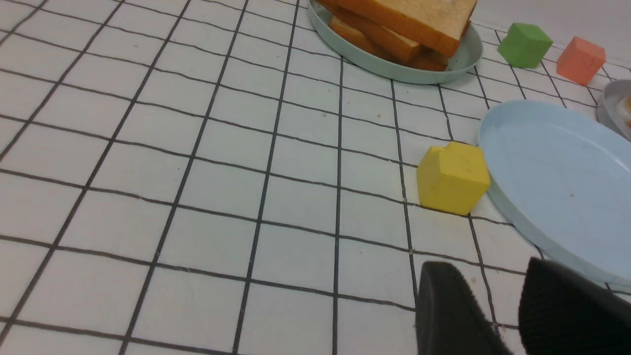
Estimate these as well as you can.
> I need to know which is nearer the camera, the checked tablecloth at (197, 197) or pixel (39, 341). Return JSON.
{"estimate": "pixel (39, 341)"}
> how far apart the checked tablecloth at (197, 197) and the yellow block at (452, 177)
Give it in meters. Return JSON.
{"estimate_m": 0.166}
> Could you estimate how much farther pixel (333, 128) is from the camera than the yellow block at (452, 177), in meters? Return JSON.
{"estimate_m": 0.061}
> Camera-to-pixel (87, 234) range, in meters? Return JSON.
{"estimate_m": 0.234}
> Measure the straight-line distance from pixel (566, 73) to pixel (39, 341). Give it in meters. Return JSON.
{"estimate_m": 0.561}
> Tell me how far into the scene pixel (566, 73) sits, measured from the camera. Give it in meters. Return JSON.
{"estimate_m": 0.522}
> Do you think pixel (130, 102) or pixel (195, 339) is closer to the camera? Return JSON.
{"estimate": "pixel (195, 339)"}
